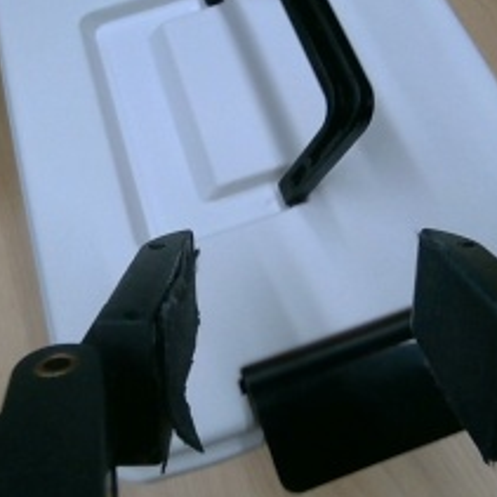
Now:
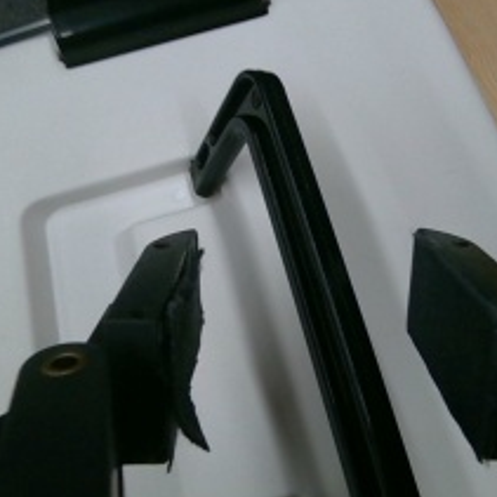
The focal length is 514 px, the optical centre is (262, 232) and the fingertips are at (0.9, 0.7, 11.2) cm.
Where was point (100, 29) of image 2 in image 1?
out of view
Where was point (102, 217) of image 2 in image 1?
[136, 25]
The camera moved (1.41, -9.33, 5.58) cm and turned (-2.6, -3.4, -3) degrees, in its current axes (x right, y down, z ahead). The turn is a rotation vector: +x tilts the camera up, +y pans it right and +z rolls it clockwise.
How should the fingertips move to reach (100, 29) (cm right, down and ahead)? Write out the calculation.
Match in image 1: out of view, so can't triangulate
Depth ~ 16.4 cm
Right of the camera = (x - centre x) * depth / focal length = (100 - 262) * 16.4 / 514 = -5.2 cm
Down from the camera = (y - centre y) * depth / focal length = (29 - 232) * 16.4 / 514 = -6.5 cm
Offset = (right, down, depth) - fingertips = (-5.2, -6.5, 16.4) - (0.9, 0.7, 11.2) = (-6.1, -7.2, 5.2) cm
Is that point where the fingertips would close? no
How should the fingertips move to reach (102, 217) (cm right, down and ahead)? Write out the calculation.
Match in image 1: (136, 25)
Lens distortion: small
With the camera's turn undone = (136, 25) rotated by (2.6, 3.4, 3) degrees = (177, -6)
Parallax in y = -6 - 217 = -223 px
Pixels from centre = -6 - 232 = -238 px
Depth = (focal length * move down - pixels from centre * move ahead) / parallax = (514 * (-9.33) - (-238) * 5.58) / (-223) = (-4795.62 - (-1328.04)) / (-223) = -3467.58 / (-223) = 15.5 cm
Right of the camera = (x - centre x) * depth / focal length = (102 - 262) * 15.5 / 514 = -4.8 cm
Down from the camera = (y - centre y) * depth / focal length = (217 - 232) * 15.5 / 514 = -0.5 cm
Offset = (right, down, depth) - fingertips = (-4.8, -0.5, 15.5) - (0.9, 0.7, 11.2) = (-5.7, -1.2, 4.3) cm
Is that point where the fingertips would close? no
